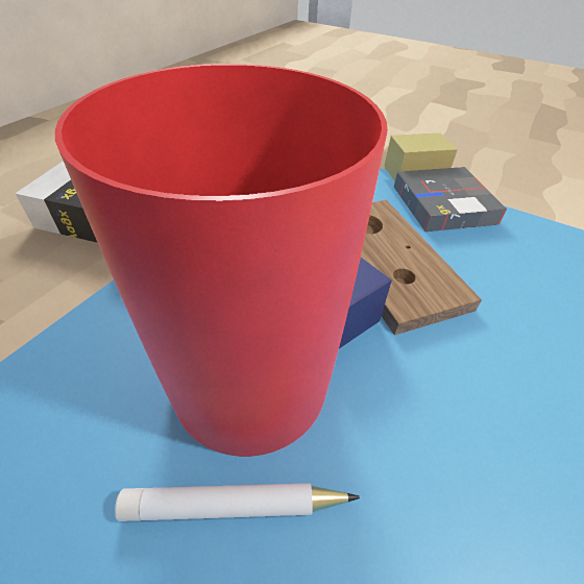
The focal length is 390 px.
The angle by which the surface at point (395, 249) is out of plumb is 90°.
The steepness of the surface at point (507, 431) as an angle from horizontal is 0°.
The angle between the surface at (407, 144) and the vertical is 89°.
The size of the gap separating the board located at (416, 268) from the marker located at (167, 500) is 12 cm.
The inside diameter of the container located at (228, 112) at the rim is 11 cm.
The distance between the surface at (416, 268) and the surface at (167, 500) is 25 cm.
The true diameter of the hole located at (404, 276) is 2 cm.
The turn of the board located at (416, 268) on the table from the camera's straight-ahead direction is 22°.
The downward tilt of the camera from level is 46°.
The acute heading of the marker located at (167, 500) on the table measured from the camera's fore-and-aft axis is 86°.
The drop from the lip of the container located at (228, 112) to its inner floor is 17 cm.
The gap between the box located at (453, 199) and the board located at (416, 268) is 2 cm.
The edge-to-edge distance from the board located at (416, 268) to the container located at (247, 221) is 6 cm.
